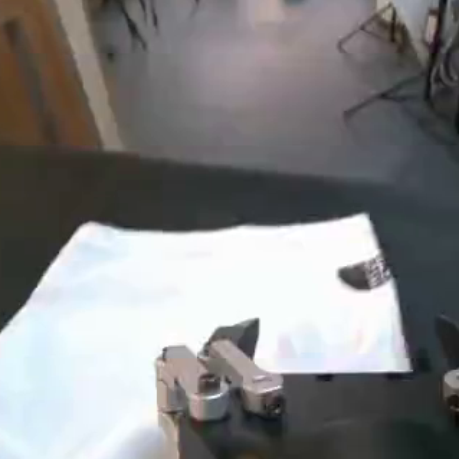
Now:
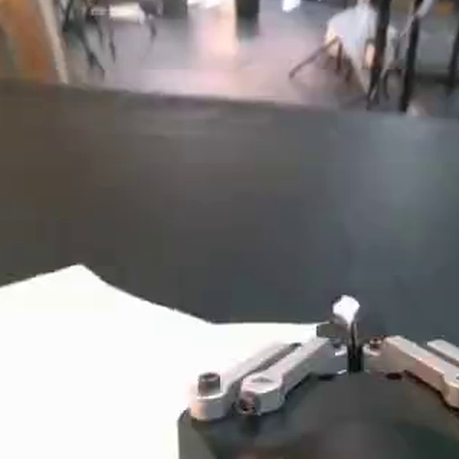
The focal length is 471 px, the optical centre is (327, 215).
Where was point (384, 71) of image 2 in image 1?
[448, 46]
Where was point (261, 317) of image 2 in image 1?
out of view
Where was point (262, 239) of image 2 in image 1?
out of view
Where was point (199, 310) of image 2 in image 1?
out of view
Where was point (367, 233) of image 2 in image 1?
out of view
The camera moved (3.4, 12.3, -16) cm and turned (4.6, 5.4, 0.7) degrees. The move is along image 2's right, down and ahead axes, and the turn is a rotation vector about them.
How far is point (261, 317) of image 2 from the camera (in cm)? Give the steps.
Same point in image 1: out of view, so can't triangulate
Depth ≈ 24.2 cm
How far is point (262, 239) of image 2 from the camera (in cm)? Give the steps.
Same point in image 1: out of view, so can't triangulate
Depth ≈ 29.9 cm
